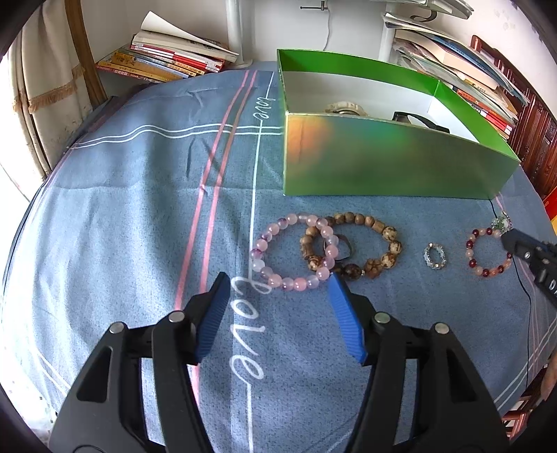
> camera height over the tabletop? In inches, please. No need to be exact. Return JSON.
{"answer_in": 5}
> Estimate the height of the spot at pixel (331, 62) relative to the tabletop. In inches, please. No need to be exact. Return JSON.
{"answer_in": 2}
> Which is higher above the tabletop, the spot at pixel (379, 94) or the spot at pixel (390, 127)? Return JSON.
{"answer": "spot at pixel (390, 127)"}
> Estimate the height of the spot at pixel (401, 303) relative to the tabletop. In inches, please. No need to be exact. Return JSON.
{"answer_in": 0}
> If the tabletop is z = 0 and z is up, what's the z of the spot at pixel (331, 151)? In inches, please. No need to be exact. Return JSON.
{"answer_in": 2}
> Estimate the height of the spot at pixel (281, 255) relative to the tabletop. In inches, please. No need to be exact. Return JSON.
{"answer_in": 0}
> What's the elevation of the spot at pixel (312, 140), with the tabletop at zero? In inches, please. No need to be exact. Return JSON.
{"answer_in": 2}
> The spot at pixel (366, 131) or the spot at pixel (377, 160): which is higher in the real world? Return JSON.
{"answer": "spot at pixel (366, 131)"}
